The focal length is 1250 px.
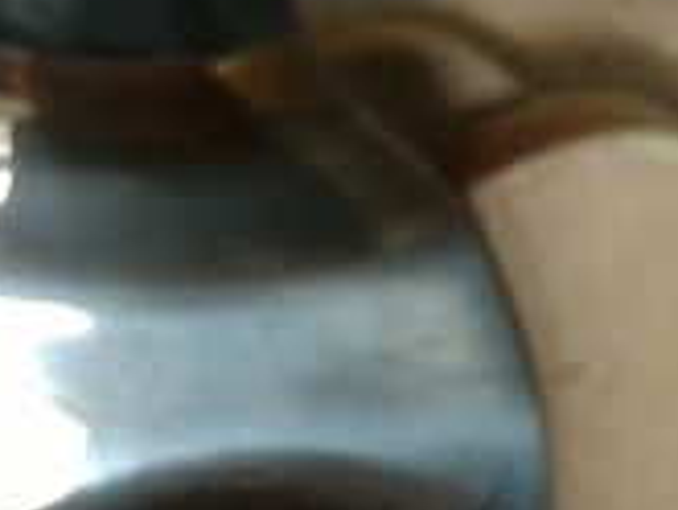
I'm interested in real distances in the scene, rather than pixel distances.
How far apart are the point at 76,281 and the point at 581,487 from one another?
0.04 meters

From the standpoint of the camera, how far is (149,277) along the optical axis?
7.9cm

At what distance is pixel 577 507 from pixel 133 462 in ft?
0.10

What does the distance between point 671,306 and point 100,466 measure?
0.04 metres

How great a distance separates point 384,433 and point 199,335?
13 millimetres

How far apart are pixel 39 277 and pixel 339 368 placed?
19mm

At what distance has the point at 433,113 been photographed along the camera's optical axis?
0.329ft

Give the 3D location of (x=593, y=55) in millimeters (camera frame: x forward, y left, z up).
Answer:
(103, -21, 17)

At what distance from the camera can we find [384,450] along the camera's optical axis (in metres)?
0.08

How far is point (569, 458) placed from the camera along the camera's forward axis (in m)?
0.09

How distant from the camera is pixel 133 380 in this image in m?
0.08

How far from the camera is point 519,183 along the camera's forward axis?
0.08 m

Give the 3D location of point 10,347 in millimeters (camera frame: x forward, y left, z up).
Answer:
(80, 20, -6)

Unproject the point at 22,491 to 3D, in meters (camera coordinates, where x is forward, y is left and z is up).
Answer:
(0.081, 0.020, -0.015)

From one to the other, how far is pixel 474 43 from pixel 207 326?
3.6 centimetres

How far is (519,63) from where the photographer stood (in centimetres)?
10.3

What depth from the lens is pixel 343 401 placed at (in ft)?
0.26

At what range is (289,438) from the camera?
0.263ft
